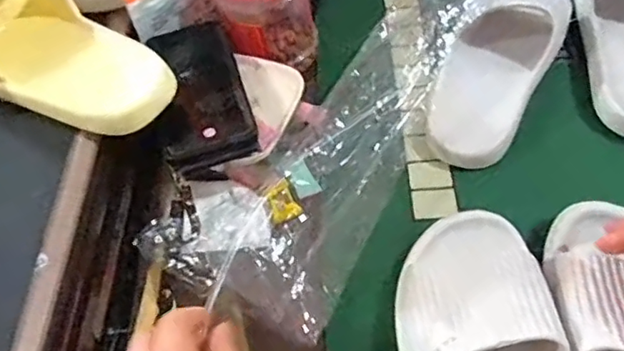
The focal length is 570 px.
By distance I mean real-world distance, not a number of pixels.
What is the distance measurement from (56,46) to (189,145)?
0.445 feet

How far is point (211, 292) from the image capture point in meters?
0.470

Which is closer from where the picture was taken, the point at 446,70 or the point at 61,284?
the point at 61,284

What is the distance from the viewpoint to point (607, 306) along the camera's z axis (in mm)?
379

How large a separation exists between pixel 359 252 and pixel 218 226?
0.425ft

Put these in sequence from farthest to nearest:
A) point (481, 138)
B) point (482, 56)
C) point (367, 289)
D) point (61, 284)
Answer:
point (482, 56) > point (481, 138) > point (367, 289) > point (61, 284)

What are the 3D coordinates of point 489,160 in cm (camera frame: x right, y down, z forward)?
(16.0, -1.3, 49.9)

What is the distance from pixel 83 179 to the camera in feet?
1.449

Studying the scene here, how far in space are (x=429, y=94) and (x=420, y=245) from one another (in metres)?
0.160

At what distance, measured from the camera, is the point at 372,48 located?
58.4 centimetres

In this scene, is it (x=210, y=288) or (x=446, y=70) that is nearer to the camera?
(x=210, y=288)

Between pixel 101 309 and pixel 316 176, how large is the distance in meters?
0.208

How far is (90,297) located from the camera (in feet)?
1.430

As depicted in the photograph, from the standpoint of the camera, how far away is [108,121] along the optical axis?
44.8cm

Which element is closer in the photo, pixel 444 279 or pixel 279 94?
pixel 444 279

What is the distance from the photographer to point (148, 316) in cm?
47.5

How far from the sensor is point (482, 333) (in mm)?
377

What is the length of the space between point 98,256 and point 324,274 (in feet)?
0.577

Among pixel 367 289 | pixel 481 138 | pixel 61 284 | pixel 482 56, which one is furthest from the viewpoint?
pixel 482 56

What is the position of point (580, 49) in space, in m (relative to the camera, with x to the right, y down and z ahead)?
(0.280, -0.131, 0.569)

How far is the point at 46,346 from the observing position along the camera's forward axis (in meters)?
0.383

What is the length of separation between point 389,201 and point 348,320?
0.102 metres

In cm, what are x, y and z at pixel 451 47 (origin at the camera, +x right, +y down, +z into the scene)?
(14.2, -13.0, 56.4)
